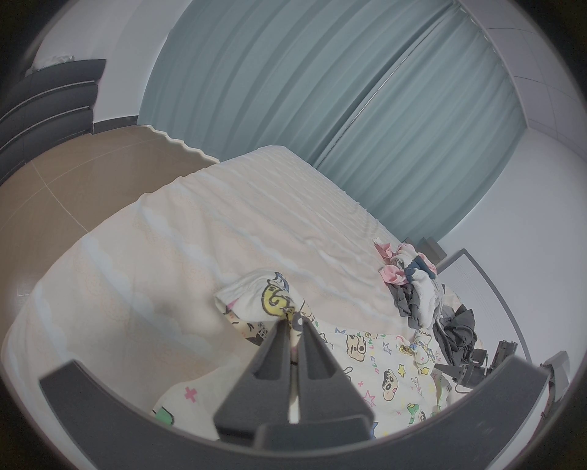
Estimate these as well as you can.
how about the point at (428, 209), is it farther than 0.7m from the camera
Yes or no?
yes
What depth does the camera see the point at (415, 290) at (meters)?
0.360m
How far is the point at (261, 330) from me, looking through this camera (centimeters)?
10.0cm
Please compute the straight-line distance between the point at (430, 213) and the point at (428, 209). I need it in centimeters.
8.6cm
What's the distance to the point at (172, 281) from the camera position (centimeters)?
12.3cm
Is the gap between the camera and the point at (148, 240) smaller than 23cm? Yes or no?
yes
